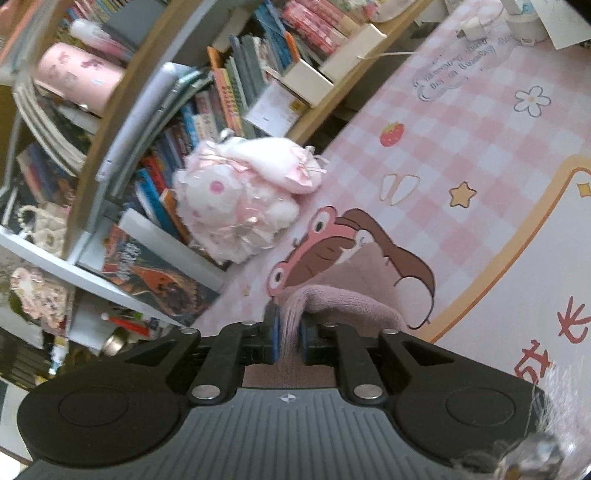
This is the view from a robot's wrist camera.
1. Could you work out the distance between the pink-and-white plush toy at (x=240, y=199) and the surface at (x=149, y=148)?
23.9 cm.
2. distance from the surface at (x=329, y=110) to the mat at (x=461, y=140)?
23.6 cm.
3. Find the depth of the pink-and-white plush toy at (x=240, y=199).
35.7 cm.
4. Please identify which of the mat at (x=461, y=140) and the surface at (x=181, y=345) is nearest the camera.
The surface at (x=181, y=345).
5. Okay, how far behind the surface at (x=266, y=330) does the surface at (x=73, y=319) sit?
62.7 cm.
6. The surface at (x=500, y=258) or the surface at (x=369, y=243), which one's closer?
The surface at (x=500, y=258).
